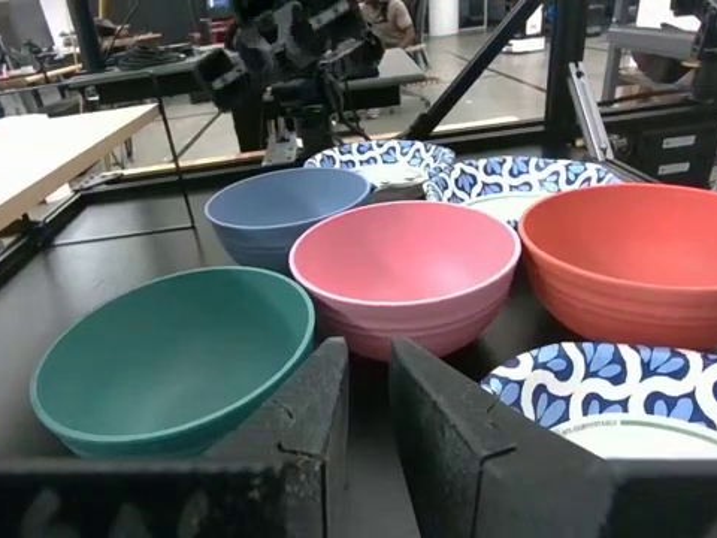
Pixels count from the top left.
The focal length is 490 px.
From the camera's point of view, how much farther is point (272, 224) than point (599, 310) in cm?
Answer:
Approx. 20.9 centimetres
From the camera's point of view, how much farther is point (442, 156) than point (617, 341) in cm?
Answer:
Approx. 29.9 centimetres
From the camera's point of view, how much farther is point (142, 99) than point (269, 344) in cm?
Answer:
Approx. 76.3 centimetres
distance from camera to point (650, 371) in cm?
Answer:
Approx. 26.4 centimetres
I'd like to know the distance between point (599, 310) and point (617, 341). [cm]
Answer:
Approx. 2.6 centimetres
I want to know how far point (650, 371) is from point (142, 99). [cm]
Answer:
Approx. 113.9 centimetres
